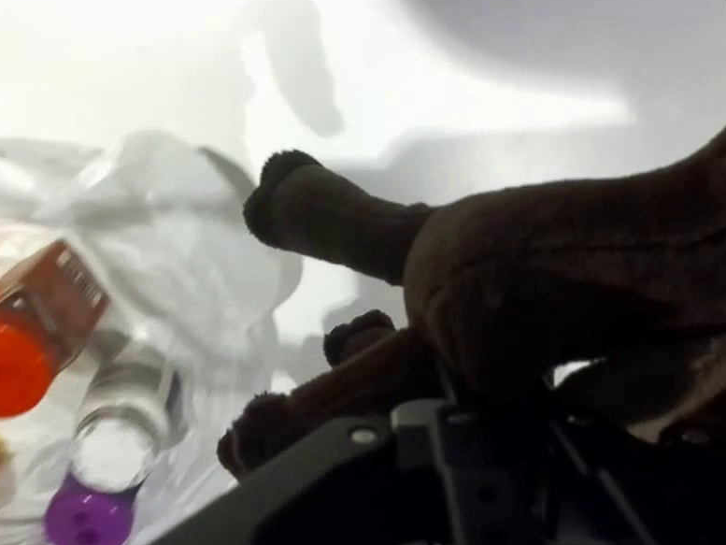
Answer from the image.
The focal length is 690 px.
(1) Between the point at (69, 398) and the point at (506, 57), how far is it (meters)? Just the number.
Solution: 0.307
(2) Estimate the true distance between the point at (68, 74) and the point at (564, 507). Report lengths in meters. Just the number.
Solution: 0.324
(3) Is the point at (114, 210) or is the point at (506, 57) the farther one from the camera?
Solution: point at (506, 57)
(4) What's the z-distance of the point at (68, 74) from the camera (meters)? Just the number.
Solution: 0.346
(5) Calculate the distance from the point at (114, 210) to the point at (87, 409). Report lengths in meters. Just the number.
Solution: 0.105
(6) From the camera, how far is the point at (458, 35) (meters)? Just the number.
Solution: 0.362
(7) How far does the camera sit from the point at (87, 409) (meters)? Just the number.
Solution: 0.334
(8) What's the distance from my viewpoint to the point at (564, 507) (meters)? Just the number.
Solution: 0.117
